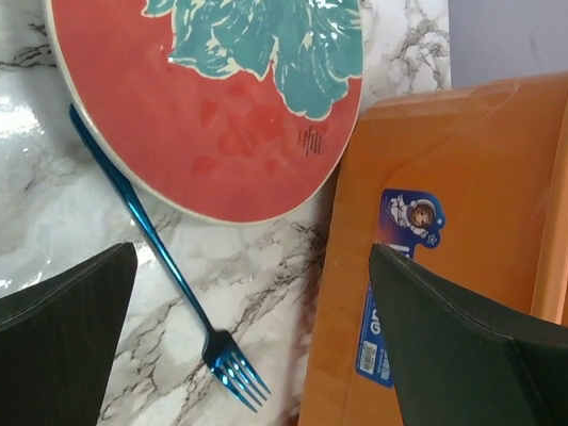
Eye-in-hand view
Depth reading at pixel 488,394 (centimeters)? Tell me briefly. About 7.1 cm from the camera.
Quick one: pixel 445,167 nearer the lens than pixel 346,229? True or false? true
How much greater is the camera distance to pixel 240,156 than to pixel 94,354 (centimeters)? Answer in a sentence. That's about 13.1 cm.
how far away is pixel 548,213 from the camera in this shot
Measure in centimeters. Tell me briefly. About 20.0 cm from the camera.
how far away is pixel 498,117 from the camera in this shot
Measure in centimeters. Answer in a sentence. It's about 23.5 cm away.
